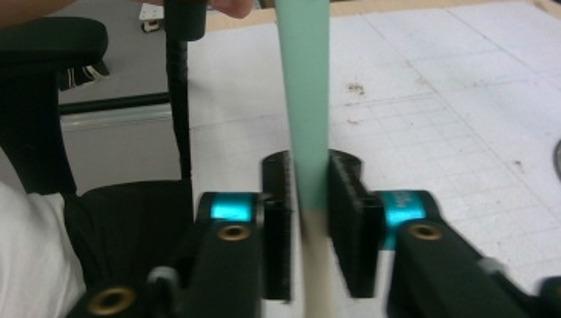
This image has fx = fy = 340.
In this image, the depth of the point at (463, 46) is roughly 415 millimetres.
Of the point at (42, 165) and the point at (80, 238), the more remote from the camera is the point at (42, 165).
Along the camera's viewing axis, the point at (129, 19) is 1940 millimetres out.
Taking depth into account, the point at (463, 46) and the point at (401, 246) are 432 millimetres apart.
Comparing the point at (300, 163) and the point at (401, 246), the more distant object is the point at (300, 163).
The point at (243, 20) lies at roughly 469 millimetres from the camera.
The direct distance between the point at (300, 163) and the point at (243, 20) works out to 420 millimetres.
